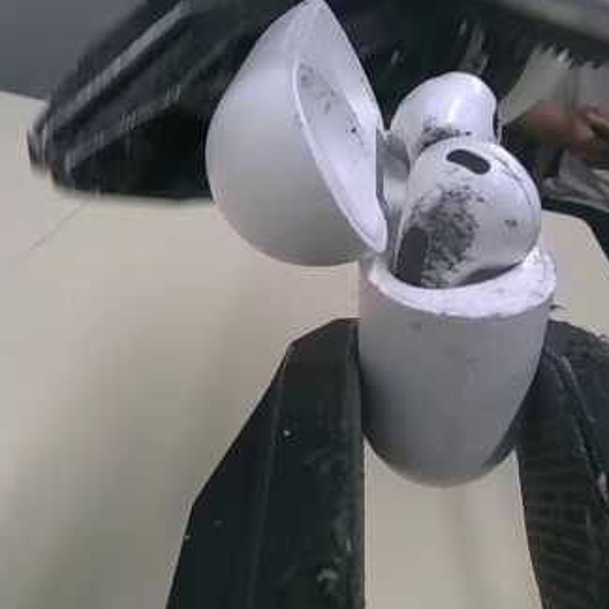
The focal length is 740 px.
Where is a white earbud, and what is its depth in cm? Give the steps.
Pixel: (474, 213)
Edge pixels: (464, 284), (477, 139)
Apparent size = √((477 − 464)² + (284 − 139)²) = 146 px
True size ≈ 1.4 cm
Distance from the camera = focal length × true size ÷ apparent size = 740 × 1.4 ÷ 146 = 7.1 cm
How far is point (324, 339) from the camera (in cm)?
8.3
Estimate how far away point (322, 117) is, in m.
0.076
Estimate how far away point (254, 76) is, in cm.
7.6
